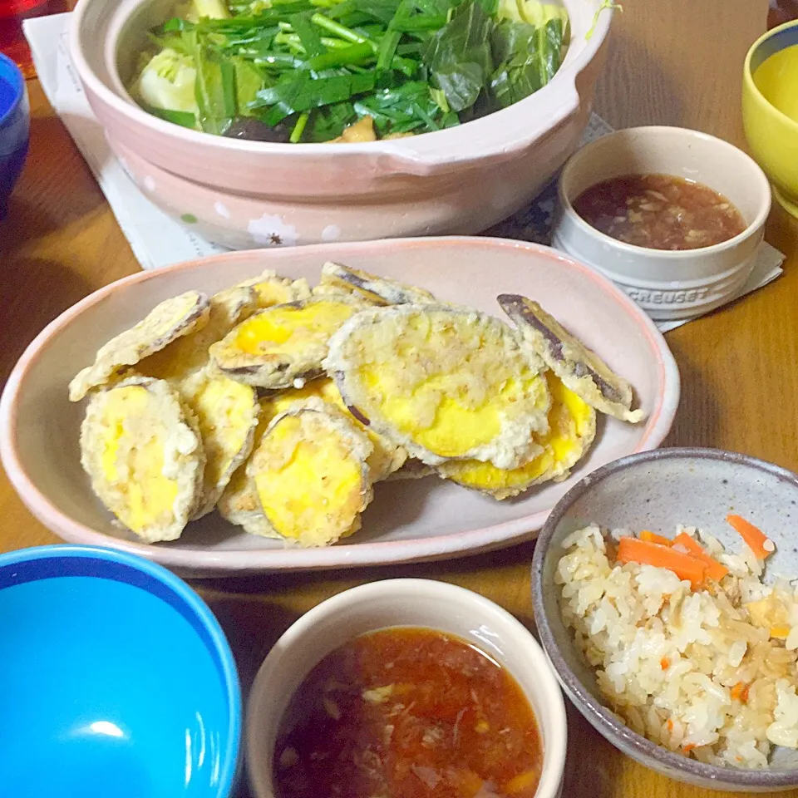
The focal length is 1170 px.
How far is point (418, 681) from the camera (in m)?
0.414
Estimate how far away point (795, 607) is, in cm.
41.5
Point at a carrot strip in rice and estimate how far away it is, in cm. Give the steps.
Position in the image: (662, 559)
Edges: (618, 544), (706, 574)
Span in the image = √((706 − 618)² + (574 − 544)²) = 93 px
True span ≈ 3.4 cm
Distance from the camera = focal length × true span / span in the image = 1170 × 3.4 / 93 = 42.8 cm
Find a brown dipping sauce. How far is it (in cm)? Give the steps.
Position in the image: (660, 211)
Edges: (573, 203), (745, 223)
Span in the image = √((745 − 573)² + (223 − 203)²) = 173 px
True span ≈ 8.1 cm
Distance from the camera = focal length × true span / span in the image = 1170 × 8.1 / 173 = 54.8 cm
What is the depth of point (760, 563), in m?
0.431
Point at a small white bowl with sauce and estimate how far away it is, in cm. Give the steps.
Position in the image: (661, 266)
Edges: (566, 165), (752, 264)
Span in the image = √((752 − 566)² + (264 − 165)²) = 211 px
True span ≈ 9.5 cm
Distance from the camera = focal length × true span / span in the image = 1170 × 9.5 / 211 = 52.7 cm
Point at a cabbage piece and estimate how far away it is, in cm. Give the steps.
Position in the image: (169, 81)
Edges: (158, 53), (181, 111)
Span in the image = √((181 − 158)² + (111 − 53)²) = 62 px
True span ≈ 2.9 cm
Distance from the camera = focal length × true span / span in the image = 1170 × 2.9 / 62 = 54.7 cm
